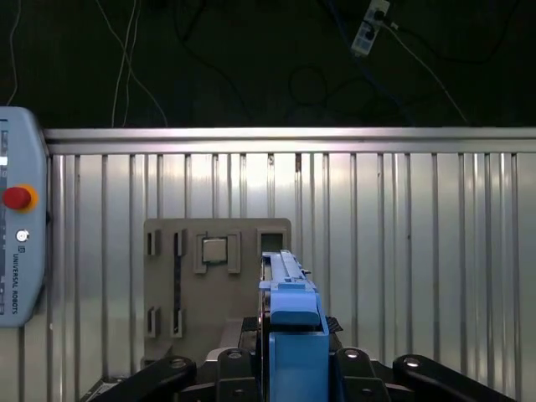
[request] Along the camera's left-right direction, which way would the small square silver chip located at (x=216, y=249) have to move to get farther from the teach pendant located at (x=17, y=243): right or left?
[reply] right
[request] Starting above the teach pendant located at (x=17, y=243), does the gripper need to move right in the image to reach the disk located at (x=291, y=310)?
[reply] yes
